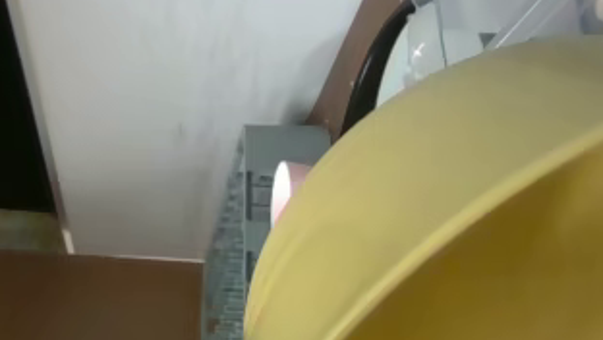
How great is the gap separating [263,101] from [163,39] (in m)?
0.17

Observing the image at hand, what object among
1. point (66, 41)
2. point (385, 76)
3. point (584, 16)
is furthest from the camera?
point (66, 41)

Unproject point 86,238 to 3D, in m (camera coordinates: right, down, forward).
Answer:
(-0.437, 0.139, 1.234)

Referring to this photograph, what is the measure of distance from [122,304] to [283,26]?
0.78 metres

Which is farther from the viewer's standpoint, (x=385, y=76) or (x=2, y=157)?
(x=2, y=157)

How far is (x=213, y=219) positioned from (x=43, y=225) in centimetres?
35.7

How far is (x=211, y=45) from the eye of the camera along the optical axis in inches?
28.70

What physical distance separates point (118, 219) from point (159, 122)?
35.5 cm

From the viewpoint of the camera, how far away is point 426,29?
0.45 metres

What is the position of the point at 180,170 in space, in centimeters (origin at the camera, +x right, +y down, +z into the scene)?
(-19.6, 0.1, 99.7)

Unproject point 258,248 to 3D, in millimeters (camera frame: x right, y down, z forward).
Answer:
(-48, 83, 666)

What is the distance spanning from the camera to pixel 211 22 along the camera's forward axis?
0.69 metres

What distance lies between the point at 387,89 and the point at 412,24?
6.2cm

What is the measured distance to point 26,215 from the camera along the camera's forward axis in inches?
46.66

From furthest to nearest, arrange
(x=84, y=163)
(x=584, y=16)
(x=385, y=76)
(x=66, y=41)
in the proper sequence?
(x=84, y=163)
(x=66, y=41)
(x=385, y=76)
(x=584, y=16)

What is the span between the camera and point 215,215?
3.752 feet

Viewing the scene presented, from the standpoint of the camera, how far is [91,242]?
4.083 ft

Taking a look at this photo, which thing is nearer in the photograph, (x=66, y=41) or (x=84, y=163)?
(x=66, y=41)

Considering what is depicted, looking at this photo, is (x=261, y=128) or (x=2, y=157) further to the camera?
(x=2, y=157)

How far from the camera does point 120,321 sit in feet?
4.06

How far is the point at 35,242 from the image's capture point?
4.129ft

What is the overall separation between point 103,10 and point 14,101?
290mm

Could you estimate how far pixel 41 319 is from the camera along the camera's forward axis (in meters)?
1.20
